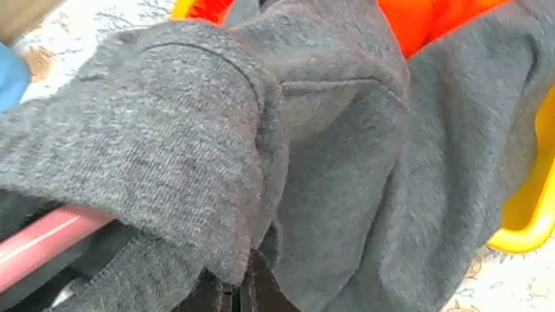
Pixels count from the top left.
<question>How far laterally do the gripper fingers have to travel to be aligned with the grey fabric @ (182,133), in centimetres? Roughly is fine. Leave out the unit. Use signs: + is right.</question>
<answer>-1</answer>
